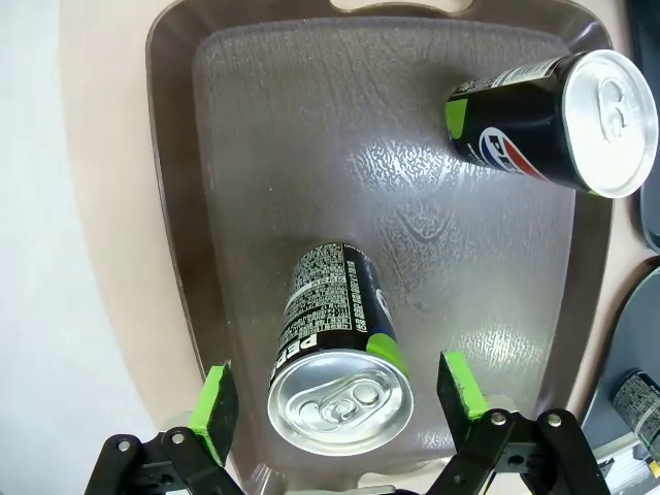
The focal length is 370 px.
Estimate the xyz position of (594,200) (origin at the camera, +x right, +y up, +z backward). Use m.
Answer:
(0.181, 0.046, -0.215)

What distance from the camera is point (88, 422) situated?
0.283 metres

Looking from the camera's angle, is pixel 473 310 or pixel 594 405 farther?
pixel 594 405

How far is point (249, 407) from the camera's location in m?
0.273

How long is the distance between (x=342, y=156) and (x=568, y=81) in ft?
0.448

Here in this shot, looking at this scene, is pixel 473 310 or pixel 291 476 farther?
pixel 291 476

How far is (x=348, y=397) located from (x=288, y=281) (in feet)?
0.397

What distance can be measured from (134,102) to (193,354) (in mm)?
178

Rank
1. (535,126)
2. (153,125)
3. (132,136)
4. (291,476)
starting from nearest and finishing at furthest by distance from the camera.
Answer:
(535,126)
(153,125)
(132,136)
(291,476)

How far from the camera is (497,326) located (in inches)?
10.11

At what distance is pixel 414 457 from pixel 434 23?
1.123 ft

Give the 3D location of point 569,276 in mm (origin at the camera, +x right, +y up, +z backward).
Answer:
(176, -8, -244)

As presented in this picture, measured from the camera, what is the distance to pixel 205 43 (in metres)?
0.178

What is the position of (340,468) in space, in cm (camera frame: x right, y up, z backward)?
(0.4, -18.5, -30.6)

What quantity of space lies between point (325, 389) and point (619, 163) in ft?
0.424

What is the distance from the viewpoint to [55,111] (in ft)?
0.600

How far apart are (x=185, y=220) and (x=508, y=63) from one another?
21.8 cm

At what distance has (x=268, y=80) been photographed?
0.620 feet

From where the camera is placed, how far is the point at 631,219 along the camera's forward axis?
0.235m

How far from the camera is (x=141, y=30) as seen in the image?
17.1 cm

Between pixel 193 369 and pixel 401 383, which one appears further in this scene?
pixel 193 369

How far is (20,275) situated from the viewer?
0.223 metres

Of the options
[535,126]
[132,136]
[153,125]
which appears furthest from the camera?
[132,136]
